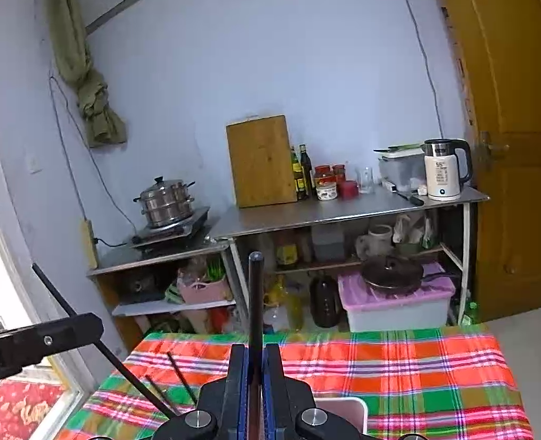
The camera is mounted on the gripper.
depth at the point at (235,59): 155cm
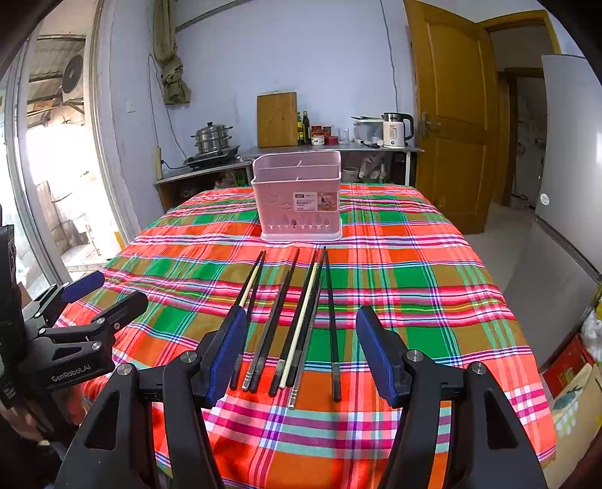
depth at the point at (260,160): 41cm
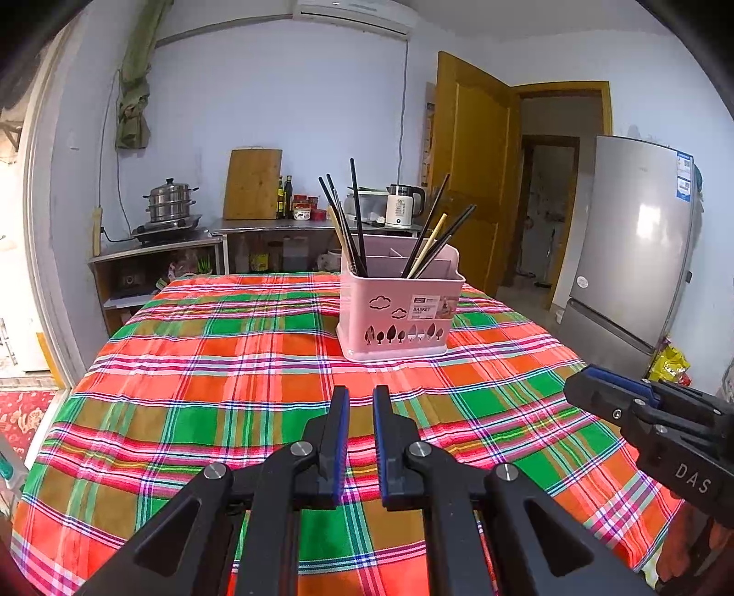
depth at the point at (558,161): 243cm
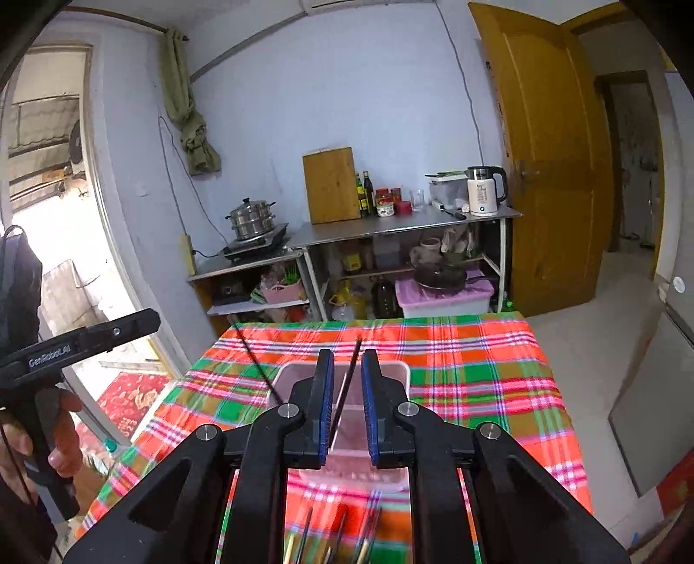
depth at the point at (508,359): 39cm
